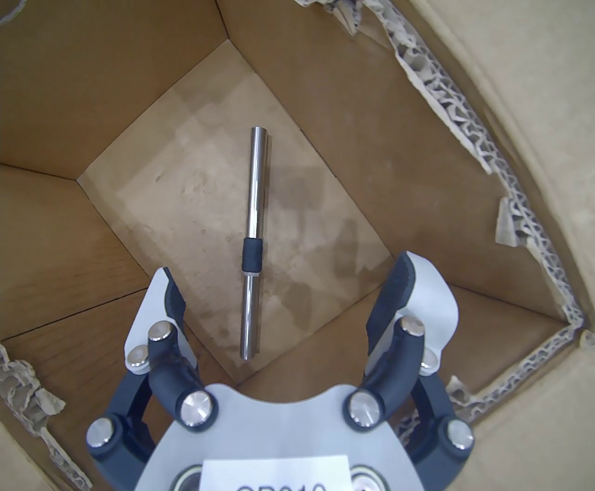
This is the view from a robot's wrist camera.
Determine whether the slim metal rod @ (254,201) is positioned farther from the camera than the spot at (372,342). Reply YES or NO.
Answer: YES
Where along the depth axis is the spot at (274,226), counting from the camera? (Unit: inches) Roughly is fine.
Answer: Its depth is about 9 inches.
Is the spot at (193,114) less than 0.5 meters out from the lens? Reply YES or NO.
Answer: YES
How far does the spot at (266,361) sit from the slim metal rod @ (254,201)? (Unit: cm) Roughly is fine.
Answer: ~17 centimeters
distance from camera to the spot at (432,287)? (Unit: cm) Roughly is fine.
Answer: It's about 8 centimeters away.
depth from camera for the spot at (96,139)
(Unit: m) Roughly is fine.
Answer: The depth is 0.23 meters.
